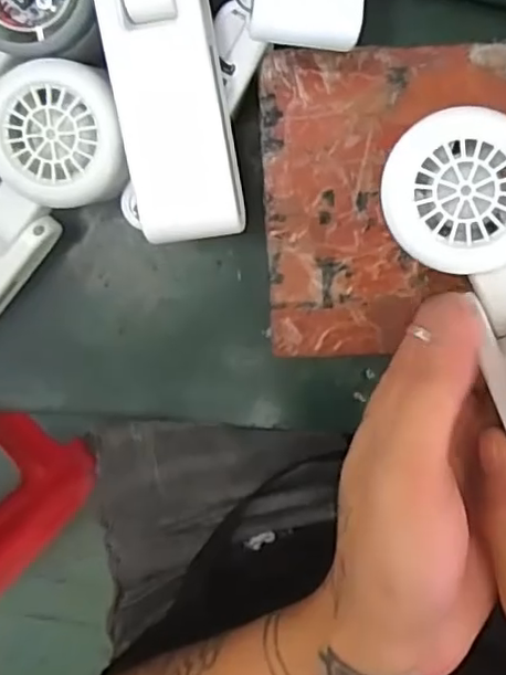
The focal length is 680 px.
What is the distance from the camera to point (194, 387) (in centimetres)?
34.7

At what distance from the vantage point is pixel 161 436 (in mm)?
482

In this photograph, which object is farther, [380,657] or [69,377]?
[69,377]

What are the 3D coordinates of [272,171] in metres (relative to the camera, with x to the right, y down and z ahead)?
(0.009, -0.070, 0.279)

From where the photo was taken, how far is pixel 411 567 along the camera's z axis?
22.2 centimetres

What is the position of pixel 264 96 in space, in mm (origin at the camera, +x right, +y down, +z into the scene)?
(5, -100, 273)

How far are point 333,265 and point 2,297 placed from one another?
147 millimetres

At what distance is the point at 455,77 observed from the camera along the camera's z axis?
26.8 centimetres

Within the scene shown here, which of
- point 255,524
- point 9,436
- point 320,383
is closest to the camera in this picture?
point 320,383

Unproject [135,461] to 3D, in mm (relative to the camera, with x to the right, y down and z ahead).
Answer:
(-80, 85, 493)

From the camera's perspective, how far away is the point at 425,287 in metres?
0.285

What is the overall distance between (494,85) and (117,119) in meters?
0.155

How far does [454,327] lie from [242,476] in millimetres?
299

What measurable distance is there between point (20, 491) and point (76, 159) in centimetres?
83.8

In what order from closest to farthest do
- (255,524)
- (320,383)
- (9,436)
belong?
(320,383) → (255,524) → (9,436)

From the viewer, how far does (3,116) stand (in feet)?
0.874

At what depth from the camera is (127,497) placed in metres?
0.514

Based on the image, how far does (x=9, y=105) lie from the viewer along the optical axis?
0.265 metres

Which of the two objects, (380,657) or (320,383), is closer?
(380,657)

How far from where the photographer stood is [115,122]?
0.850 feet

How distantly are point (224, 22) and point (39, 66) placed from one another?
0.242 ft
